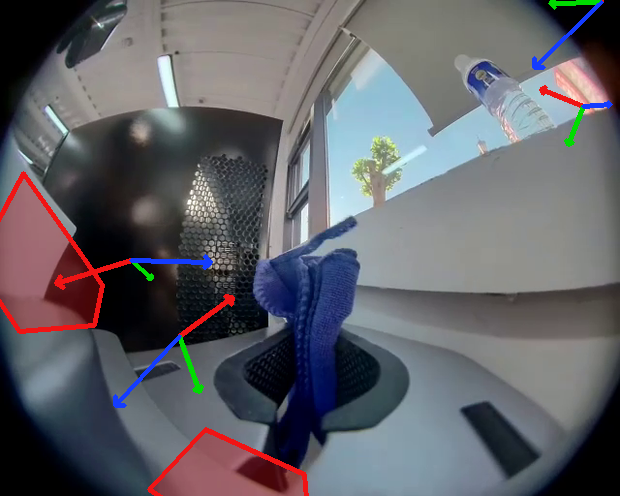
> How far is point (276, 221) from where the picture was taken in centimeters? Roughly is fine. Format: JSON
{"value_cm": 196}
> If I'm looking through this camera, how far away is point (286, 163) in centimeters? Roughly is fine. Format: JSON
{"value_cm": 209}
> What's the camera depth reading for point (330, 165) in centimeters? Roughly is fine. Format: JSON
{"value_cm": 111}
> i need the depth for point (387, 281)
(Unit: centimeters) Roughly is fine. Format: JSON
{"value_cm": 15}
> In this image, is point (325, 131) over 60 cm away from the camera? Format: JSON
{"value": true}
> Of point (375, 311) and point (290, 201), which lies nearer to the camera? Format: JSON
{"value": "point (375, 311)"}
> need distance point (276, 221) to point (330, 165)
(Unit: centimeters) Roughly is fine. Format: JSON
{"value_cm": 111}
